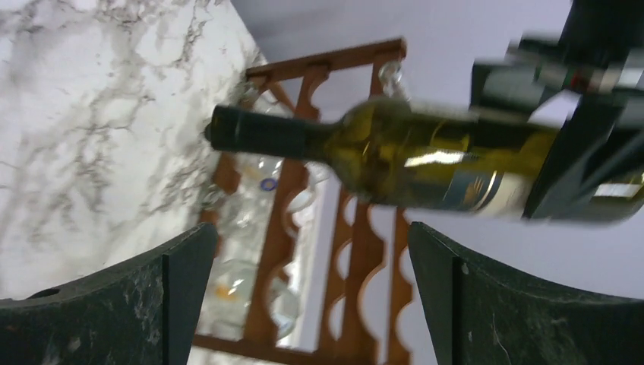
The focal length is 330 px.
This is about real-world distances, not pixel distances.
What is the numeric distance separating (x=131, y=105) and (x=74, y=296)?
0.359m

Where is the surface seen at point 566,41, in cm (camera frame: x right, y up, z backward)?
(14.5, 8.6, -19.5)

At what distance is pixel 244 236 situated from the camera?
0.540 metres

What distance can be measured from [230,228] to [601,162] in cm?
43.4

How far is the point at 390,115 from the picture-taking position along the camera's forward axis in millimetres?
192

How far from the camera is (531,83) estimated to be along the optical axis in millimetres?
241

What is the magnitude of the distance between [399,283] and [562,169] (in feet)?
1.209

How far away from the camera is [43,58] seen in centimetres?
28.8

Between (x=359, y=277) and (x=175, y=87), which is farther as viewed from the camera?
(x=175, y=87)

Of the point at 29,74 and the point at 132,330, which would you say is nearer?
the point at 132,330

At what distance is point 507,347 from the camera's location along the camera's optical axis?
2.70 inches

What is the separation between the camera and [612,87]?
170 millimetres

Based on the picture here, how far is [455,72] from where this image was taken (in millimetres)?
634

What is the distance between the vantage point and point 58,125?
0.297 metres

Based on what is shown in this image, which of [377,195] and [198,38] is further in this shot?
[198,38]

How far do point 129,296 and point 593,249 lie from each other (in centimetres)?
80.2

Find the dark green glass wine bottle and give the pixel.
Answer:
(425, 163)

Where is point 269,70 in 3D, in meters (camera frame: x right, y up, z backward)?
(-0.091, 0.190, -0.549)
